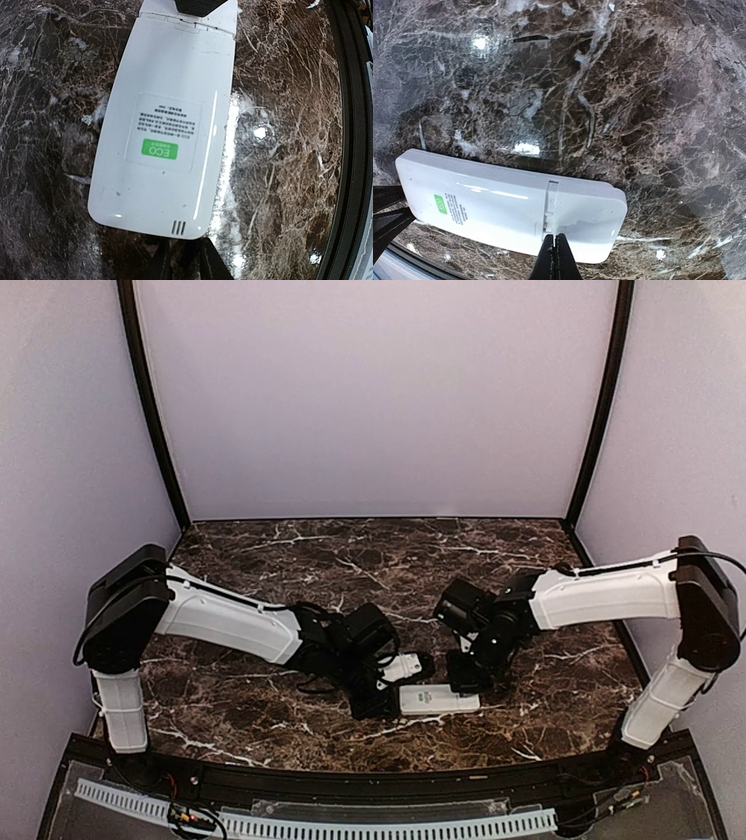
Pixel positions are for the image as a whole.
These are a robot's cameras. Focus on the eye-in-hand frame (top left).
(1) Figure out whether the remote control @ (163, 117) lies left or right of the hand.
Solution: left
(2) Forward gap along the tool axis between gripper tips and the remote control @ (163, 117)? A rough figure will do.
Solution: 2 cm
